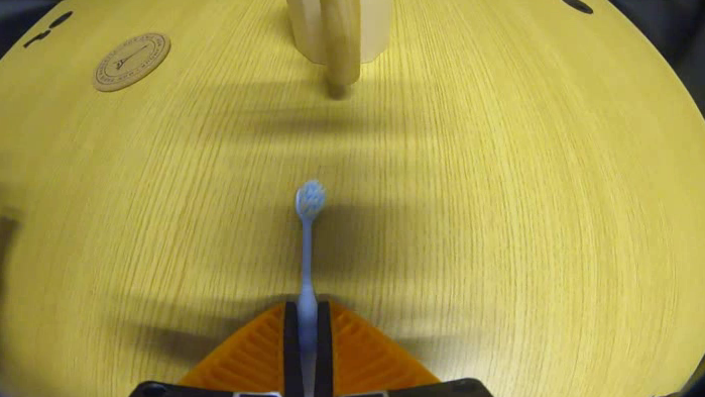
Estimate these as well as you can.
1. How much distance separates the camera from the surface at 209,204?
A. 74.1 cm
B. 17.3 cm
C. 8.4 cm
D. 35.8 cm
B
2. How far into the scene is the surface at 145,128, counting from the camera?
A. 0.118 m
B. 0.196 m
B
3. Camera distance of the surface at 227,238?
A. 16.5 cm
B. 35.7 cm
A
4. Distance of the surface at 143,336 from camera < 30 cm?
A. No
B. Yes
B
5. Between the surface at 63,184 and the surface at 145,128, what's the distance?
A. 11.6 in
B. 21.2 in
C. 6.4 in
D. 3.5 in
D
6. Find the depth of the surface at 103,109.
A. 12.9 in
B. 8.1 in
B
